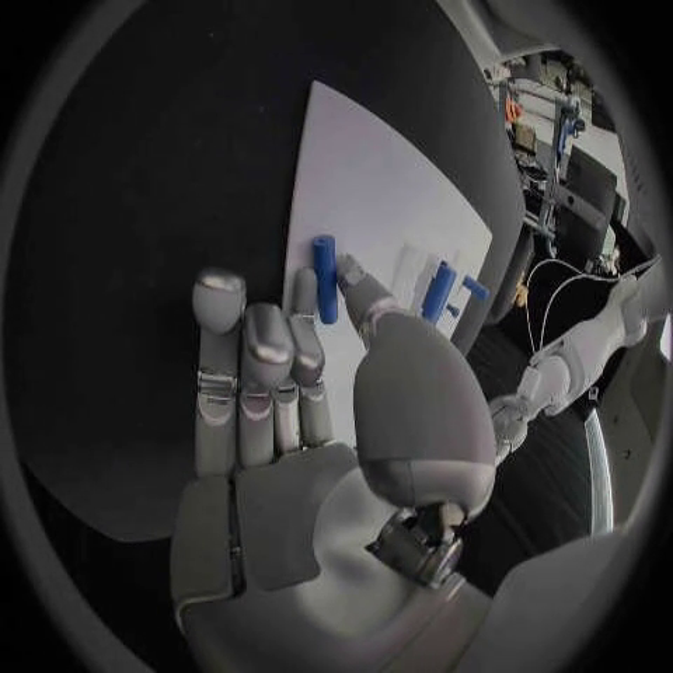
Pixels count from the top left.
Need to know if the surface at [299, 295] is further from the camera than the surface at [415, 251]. no
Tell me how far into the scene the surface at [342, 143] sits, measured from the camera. 92 mm
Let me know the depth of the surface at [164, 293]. 83 mm
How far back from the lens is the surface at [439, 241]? 184 mm
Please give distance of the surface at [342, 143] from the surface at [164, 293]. 127 mm
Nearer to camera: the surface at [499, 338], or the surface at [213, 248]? the surface at [213, 248]
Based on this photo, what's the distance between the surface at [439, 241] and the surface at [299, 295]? 170 mm
